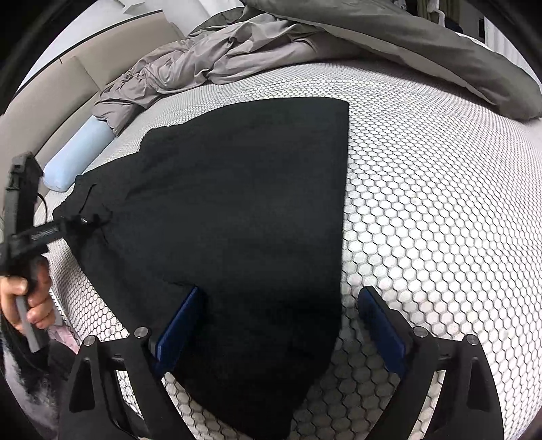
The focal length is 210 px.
dist the mattress at 423,202 to the spot at pixel 236,85?
Answer: 55.1 cm or so.
What is the distance between the spot at pixel 282,263 and the spot at pixel 285,391, measured point to point?
Answer: Roughly 8.3 cm.
Is distance camera to the spot at pixel 405,95 smaller than 20 cm?
Answer: Nope.
Depth comparison between the mattress at 423,202 and the spot at pixel 285,391: which is farther?
Answer: The mattress at 423,202 is farther.
Quick one: depth of the spot at pixel 360,239?
Answer: The camera is 14.5 cm from the spot at pixel 360,239.
